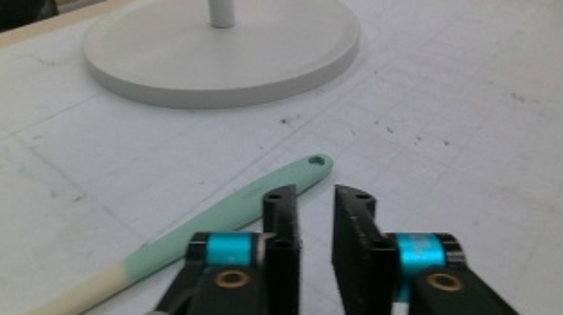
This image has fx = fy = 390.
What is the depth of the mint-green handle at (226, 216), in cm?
17.6
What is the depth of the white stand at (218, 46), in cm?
27.6
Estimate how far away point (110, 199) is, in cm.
17.9
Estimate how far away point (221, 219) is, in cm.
16.7
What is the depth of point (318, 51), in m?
0.266
